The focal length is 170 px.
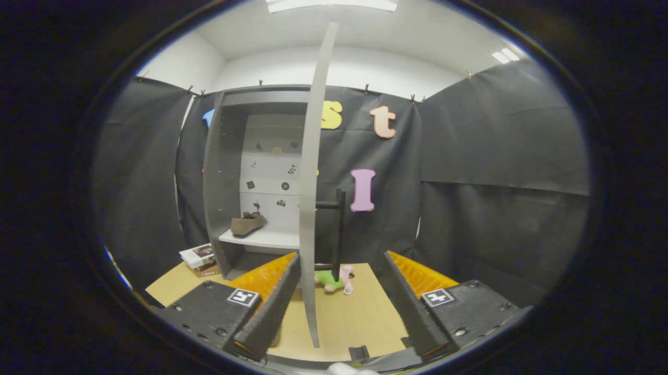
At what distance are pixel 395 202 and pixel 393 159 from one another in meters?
0.349

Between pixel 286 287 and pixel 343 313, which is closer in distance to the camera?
pixel 286 287

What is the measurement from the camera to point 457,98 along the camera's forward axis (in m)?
0.681

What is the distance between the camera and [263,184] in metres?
0.747

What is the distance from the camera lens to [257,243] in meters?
0.520

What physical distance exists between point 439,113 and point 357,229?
1.096m

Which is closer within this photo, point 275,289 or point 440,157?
point 275,289

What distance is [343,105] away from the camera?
1.069m

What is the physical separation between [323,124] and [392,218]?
893mm

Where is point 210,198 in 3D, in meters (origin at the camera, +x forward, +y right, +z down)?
(0.484, -0.473, 0.039)

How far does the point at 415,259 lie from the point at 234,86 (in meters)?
2.162

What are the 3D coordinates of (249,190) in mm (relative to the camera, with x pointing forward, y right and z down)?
(734, -432, 8)

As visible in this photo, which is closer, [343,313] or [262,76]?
[343,313]

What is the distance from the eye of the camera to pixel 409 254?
1.118 meters

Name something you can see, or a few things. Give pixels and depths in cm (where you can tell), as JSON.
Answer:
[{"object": "bench", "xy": [355, 317]}, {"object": "soft toy", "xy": [336, 279]}, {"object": "cabinet", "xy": [225, 183], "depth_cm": 59.2}, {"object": "shoe", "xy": [248, 224], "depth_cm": 58.2}]

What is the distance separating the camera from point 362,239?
3.770 ft

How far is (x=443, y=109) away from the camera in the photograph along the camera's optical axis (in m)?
0.825

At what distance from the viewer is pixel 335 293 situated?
0.678 m
